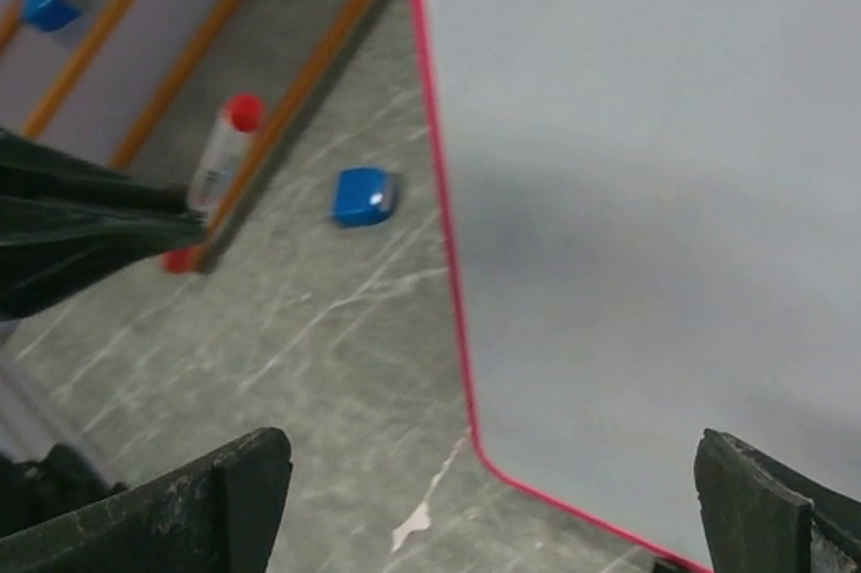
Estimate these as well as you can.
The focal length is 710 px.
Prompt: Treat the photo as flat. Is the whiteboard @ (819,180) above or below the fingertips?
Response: Above

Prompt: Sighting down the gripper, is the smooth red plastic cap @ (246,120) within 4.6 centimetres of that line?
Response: No

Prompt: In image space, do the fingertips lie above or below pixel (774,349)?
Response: Below

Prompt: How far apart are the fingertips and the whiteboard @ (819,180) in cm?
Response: 13.9 centimetres

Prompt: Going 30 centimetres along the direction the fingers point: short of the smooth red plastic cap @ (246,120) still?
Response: No

